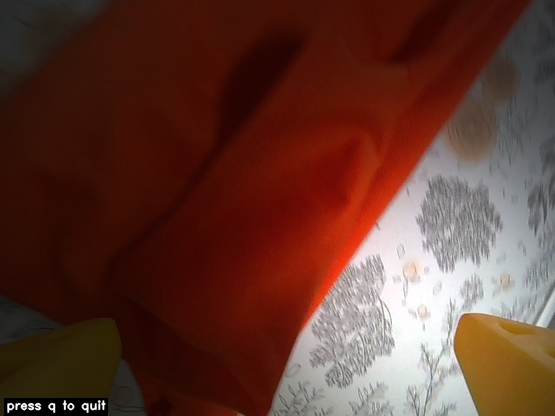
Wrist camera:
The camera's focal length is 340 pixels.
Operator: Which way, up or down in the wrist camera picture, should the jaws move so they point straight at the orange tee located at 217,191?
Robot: Up
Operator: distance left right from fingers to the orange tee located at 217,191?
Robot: Left 2.9cm
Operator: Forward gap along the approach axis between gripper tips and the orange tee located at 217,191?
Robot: ~6.1cm
